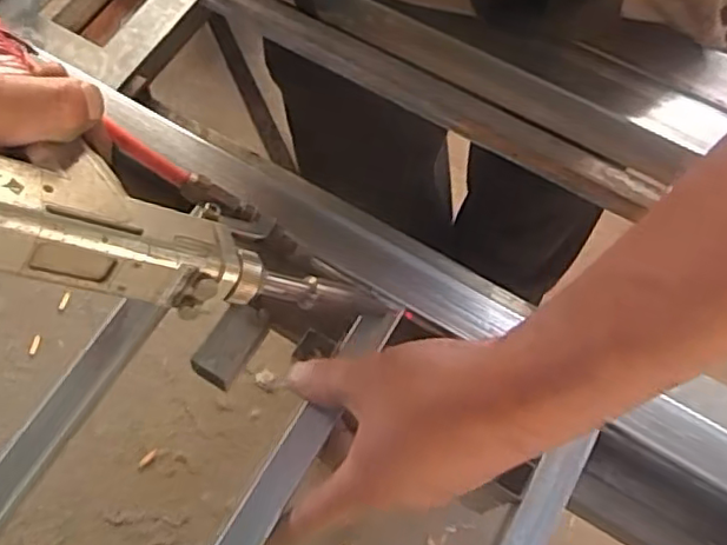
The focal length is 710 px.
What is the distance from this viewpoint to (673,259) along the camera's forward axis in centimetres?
25.7

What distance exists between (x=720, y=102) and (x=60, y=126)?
0.403 meters

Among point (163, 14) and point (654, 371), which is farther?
point (163, 14)

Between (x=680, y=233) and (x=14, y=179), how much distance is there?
0.246 meters

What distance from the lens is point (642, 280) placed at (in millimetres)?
263

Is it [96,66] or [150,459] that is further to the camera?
[150,459]

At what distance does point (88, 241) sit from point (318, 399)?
0.496ft

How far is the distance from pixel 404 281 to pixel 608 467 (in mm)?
152

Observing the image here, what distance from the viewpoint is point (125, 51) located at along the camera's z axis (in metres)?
0.473

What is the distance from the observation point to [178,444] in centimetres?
111.1

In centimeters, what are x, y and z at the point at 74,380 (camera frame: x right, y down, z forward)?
(-16.0, 6.0, 37.9)

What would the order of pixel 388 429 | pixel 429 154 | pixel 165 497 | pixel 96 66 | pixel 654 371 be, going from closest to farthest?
pixel 654 371 < pixel 388 429 < pixel 96 66 < pixel 429 154 < pixel 165 497

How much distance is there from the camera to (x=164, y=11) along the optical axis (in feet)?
1.601

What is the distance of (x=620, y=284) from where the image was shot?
0.271 metres

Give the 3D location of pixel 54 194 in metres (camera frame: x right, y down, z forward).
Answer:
(-0.125, -0.032, 0.276)

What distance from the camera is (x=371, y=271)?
0.419m

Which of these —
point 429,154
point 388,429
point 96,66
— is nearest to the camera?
point 388,429

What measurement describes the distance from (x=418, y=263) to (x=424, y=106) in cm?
12.0

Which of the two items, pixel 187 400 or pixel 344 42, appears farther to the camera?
pixel 187 400

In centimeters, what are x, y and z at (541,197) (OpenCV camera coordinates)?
(18.0, -7.8, 75.2)

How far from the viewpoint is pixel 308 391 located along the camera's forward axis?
1.237ft

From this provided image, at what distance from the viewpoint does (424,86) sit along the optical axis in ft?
1.592

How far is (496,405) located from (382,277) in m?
0.148
